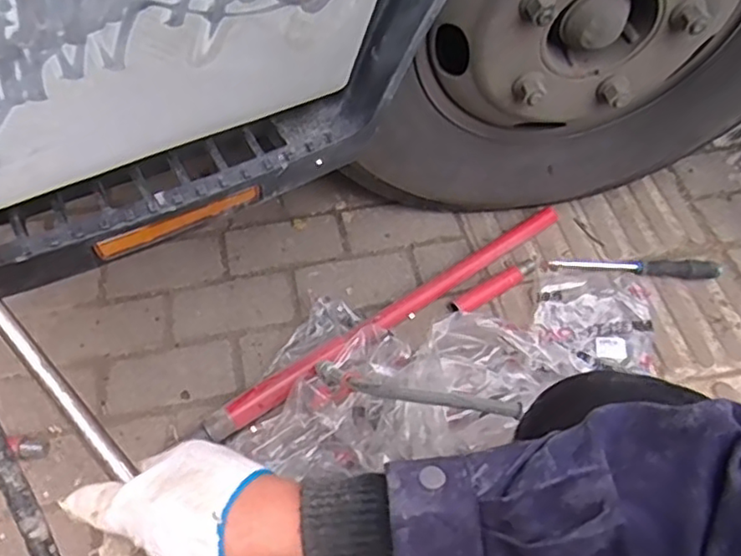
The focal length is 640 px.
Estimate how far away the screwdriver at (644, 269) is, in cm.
99.6
